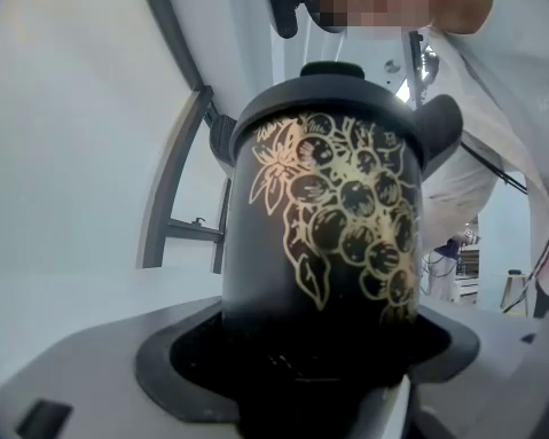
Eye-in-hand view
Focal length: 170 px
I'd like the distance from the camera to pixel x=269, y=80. It's about 1115 mm away.
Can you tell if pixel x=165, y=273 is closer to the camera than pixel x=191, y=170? Yes.
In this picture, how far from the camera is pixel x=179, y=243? Roughly 1179 mm from the viewpoint.
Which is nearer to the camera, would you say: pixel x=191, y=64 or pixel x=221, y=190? Pixel x=191, y=64, it seems.
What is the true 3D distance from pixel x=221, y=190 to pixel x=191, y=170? It comes to 568 mm.
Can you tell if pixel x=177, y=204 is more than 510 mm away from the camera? Yes.
